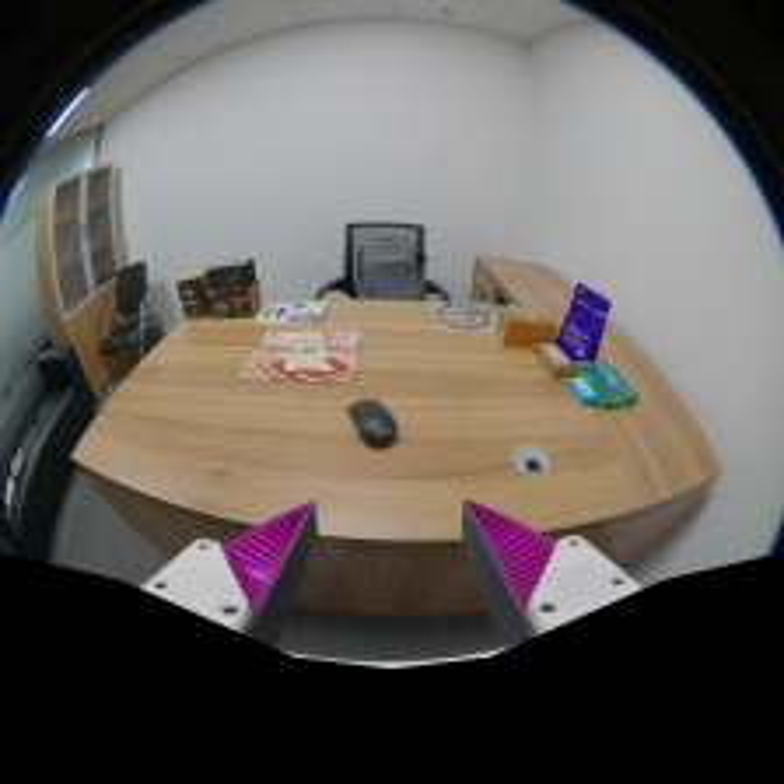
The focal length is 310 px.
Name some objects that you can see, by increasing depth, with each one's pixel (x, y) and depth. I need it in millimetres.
- black computer mouse: [376, 425], 476 mm
- green packet: [610, 390], 573 mm
- blue packet: [582, 390], 581 mm
- blue packet: [579, 337], 679 mm
- orange box: [516, 327], 713 mm
- dark cardboard box: [232, 274], 752 mm
- dark cardboard box: [194, 285], 763 mm
- dark cardboard box: [236, 302], 802 mm
- dark cardboard box: [194, 309], 812 mm
- black office chair: [383, 260], 1410 mm

